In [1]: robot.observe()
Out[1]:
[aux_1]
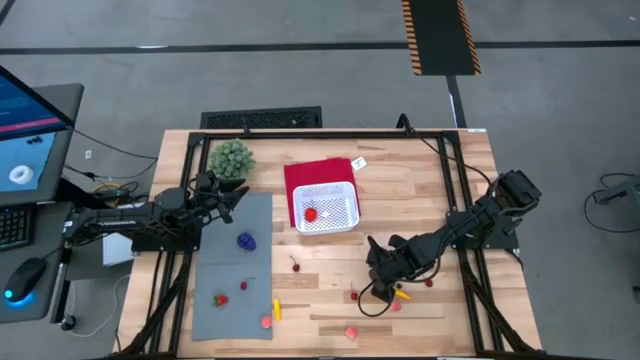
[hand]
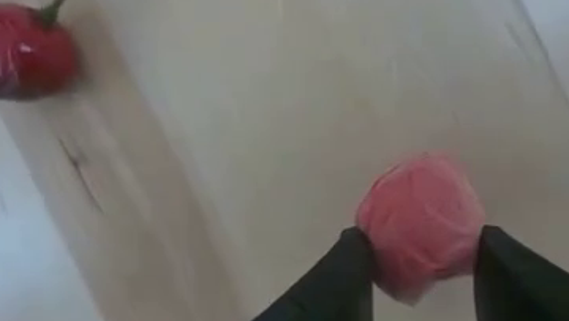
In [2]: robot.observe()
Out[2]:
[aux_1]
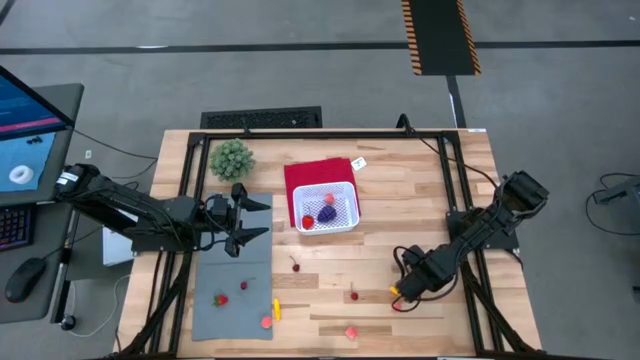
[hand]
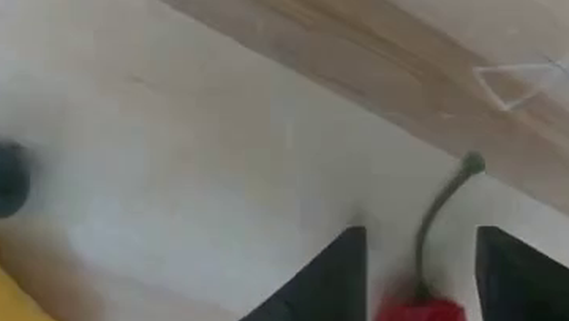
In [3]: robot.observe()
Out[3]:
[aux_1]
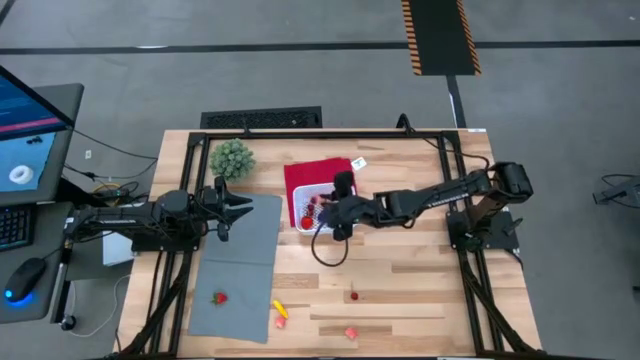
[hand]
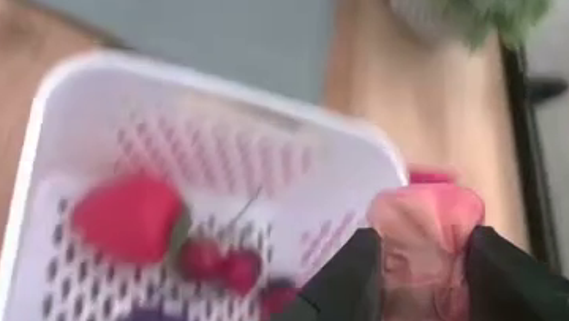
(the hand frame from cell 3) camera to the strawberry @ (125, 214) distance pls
The strawberry @ (125, 214) sits about 21.4 cm away.
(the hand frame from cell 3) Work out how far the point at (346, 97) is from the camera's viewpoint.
Roughly 35.8 cm from the viewpoint.
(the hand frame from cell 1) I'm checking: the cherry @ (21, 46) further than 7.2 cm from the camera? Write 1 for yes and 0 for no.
1
